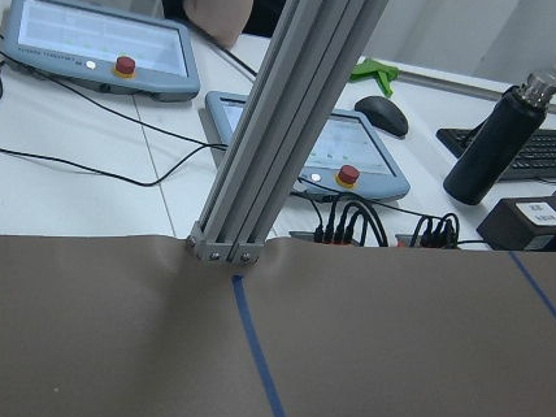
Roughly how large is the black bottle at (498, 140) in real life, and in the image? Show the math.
Real span ~ 23.5 cm
Opposite edges: (455, 198), (549, 73)
Span in the image = sqrt((549 - 455)**2 + (198 - 73)**2) = 156 px
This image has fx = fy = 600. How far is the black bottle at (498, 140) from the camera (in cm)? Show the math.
Distance from the camera = focal length * real span / span in the image = 600 * 23.5 / 156 = 90.4 cm
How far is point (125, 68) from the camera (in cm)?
90.5
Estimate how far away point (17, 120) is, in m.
0.811
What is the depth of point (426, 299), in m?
0.641
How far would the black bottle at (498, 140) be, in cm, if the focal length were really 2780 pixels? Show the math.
Distance from the camera = focal length * real span / span in the image = 2780 * 23.5 / 156 = 418.8 cm
